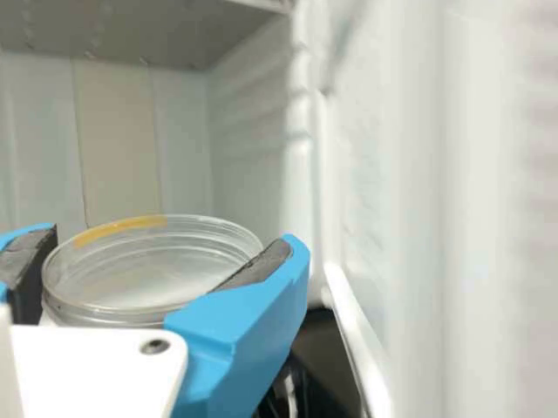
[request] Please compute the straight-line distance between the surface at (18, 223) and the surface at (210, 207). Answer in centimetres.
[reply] 26.3
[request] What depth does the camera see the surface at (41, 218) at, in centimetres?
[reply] 53.5
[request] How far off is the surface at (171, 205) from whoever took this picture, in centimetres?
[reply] 61.9
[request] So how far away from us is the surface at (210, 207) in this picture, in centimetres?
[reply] 64.7
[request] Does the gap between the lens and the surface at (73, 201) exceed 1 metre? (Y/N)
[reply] N
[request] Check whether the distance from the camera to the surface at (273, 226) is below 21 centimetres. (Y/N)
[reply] N
